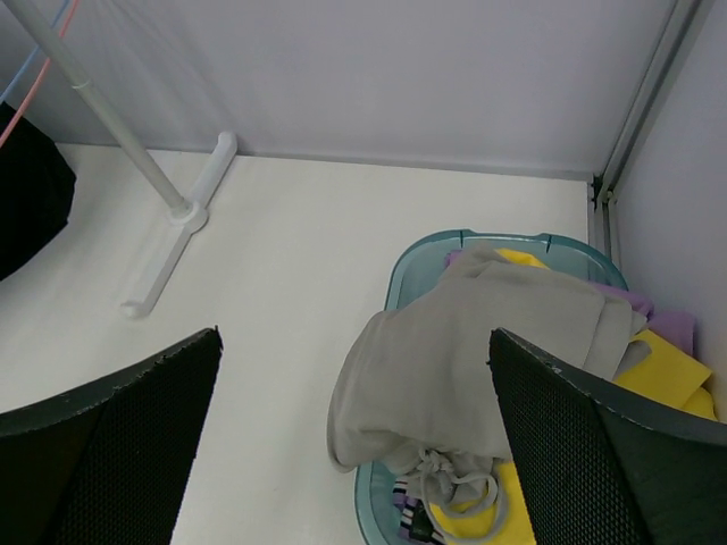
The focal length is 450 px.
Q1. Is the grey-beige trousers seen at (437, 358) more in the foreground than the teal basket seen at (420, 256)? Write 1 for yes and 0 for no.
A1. 1

